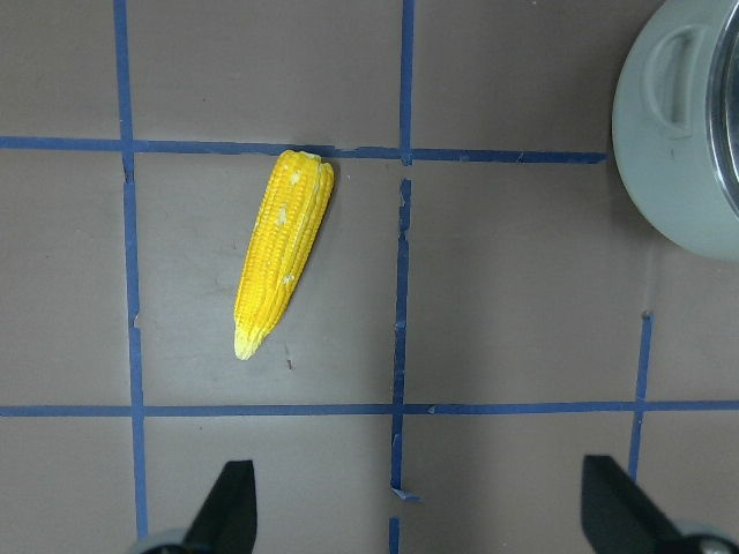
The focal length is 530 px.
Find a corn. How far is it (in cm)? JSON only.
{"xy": [301, 181], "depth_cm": 43.2}
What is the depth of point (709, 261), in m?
0.511
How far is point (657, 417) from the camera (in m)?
0.533
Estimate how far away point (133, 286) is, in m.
0.475
